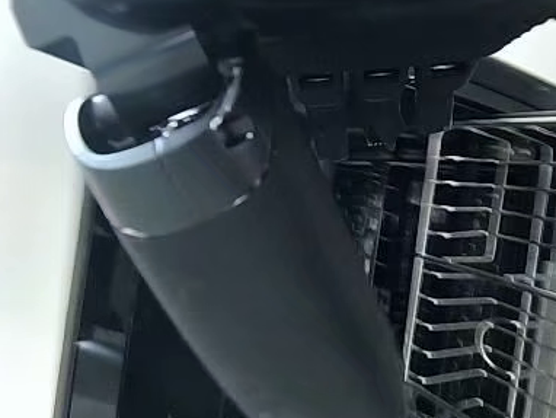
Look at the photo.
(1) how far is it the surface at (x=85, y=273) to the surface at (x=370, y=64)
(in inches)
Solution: 4.4in
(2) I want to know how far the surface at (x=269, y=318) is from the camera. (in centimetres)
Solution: 6.7cm
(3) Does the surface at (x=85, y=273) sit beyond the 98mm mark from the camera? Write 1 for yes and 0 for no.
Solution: 1
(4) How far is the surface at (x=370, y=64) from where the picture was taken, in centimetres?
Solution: 6.4cm
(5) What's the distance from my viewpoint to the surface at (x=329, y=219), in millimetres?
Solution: 69mm
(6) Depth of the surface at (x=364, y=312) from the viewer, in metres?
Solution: 0.077m
